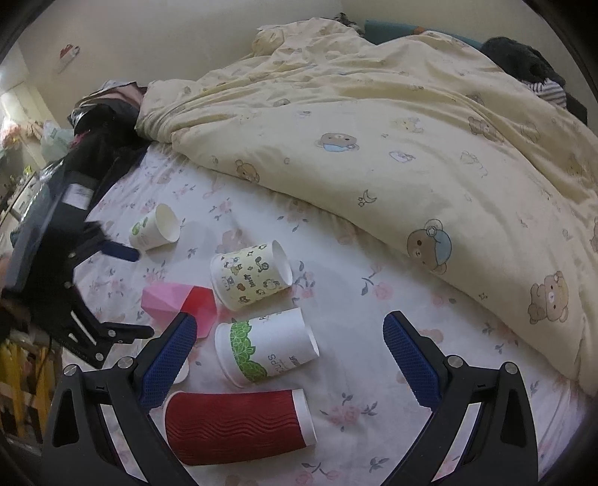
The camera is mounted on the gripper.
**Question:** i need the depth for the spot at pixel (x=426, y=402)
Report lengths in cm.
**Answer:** 6.0 centimeters

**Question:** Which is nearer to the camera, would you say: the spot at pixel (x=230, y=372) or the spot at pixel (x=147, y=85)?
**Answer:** The spot at pixel (x=230, y=372)

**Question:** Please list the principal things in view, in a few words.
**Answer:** Cups, quilt, bed sheet, black grippers, wall

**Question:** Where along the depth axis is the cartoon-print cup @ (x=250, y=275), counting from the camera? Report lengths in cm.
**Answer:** 22.4 centimeters

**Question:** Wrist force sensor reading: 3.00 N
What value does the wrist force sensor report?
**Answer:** 3.00 N

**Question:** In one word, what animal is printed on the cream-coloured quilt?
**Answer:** Bear

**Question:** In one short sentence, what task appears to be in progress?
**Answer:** Grippers appear to be picking up or gathering cups lying on a bed.

